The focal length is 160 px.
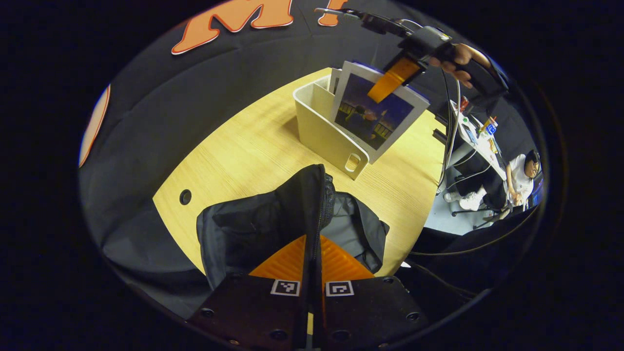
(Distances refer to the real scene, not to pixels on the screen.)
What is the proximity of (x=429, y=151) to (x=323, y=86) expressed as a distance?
528 mm

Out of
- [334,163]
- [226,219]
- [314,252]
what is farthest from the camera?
[334,163]

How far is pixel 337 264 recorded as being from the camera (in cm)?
9.0

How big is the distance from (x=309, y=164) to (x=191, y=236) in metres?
0.486

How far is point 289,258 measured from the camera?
0.096 metres

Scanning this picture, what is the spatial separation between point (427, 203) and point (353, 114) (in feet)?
1.413

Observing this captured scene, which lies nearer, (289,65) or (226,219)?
(226,219)

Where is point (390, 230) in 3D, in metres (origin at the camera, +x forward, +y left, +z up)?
(0.400, -0.236, -0.176)

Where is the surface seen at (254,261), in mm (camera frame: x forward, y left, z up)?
(309, 138, -224)

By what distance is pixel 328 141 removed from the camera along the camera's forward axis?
38.6 centimetres

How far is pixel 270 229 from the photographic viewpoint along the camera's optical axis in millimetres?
347

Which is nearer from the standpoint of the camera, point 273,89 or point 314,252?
point 314,252

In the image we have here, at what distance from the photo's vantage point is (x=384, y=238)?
1.168 feet

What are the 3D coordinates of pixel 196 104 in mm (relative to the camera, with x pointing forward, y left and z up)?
(335, 363, 268)

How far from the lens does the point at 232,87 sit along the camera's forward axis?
0.400 m

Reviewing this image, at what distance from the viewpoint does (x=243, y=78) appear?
394 millimetres

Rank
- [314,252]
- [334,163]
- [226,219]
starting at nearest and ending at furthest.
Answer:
1. [314,252]
2. [226,219]
3. [334,163]

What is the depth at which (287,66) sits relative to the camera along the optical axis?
1.618 ft

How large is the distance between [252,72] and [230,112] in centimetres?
19.8

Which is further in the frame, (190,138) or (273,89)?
(273,89)

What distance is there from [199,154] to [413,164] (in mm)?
824

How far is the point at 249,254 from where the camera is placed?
1.032ft

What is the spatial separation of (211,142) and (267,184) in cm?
32.3
